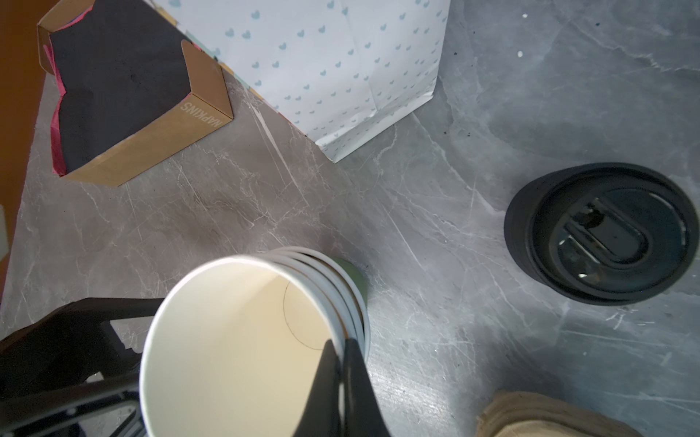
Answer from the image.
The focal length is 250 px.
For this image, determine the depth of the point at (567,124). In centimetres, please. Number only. 20.4
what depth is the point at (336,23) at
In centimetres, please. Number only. 11.4
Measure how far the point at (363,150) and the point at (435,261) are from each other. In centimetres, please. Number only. 12.2
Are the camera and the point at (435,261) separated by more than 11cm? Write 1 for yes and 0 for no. 1
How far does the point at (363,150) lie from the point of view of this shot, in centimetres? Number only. 25.0
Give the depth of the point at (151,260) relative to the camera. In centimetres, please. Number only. 31.5
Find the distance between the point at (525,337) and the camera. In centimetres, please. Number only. 20.4
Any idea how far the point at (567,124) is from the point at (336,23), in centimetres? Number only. 21.2
